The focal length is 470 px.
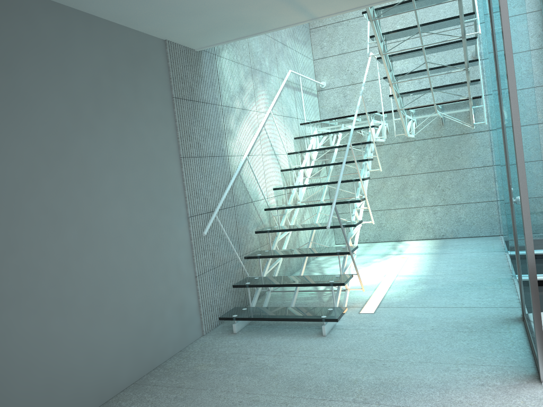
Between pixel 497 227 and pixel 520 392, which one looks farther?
pixel 497 227

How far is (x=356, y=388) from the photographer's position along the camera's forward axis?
2164 millimetres

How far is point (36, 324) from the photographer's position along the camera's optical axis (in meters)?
2.04

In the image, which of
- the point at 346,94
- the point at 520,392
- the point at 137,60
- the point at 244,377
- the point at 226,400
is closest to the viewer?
the point at 520,392

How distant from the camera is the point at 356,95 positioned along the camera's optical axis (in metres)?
5.92

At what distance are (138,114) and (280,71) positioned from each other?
8.12 feet

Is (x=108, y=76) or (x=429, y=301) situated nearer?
(x=108, y=76)

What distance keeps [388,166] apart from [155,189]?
12.0 feet

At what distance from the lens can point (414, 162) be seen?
5696 millimetres

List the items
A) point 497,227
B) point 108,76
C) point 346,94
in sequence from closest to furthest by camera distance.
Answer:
point 108,76 < point 497,227 < point 346,94

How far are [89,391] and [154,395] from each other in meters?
0.31

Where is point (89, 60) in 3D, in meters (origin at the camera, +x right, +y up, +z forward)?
(-0.96, 0.67, 2.49)

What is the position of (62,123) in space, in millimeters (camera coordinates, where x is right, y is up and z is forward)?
(-1012, 308, 2279)

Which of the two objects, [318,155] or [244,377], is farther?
[318,155]

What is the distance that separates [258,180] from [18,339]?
8.32ft

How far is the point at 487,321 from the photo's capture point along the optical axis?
9.18 feet

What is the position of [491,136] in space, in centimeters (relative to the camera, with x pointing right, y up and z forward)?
(221, 50, 470)

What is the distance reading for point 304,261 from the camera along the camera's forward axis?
141 inches

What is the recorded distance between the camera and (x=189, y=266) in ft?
10.2

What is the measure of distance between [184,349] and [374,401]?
1.36 meters

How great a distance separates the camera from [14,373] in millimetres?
1921

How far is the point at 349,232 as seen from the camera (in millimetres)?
3673

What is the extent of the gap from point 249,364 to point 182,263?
0.82 meters
